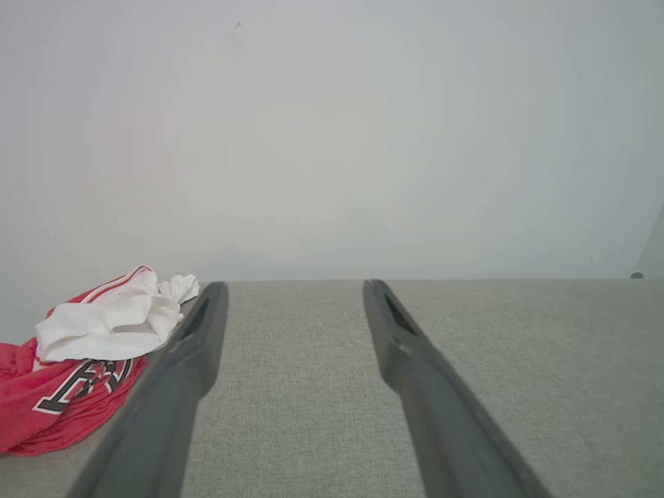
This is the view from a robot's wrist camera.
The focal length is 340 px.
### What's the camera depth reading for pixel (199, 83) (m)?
about 0.463 meters

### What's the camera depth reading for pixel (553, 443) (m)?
about 0.254 meters

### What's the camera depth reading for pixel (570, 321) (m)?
about 0.364 meters

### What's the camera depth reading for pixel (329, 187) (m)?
about 0.552 meters

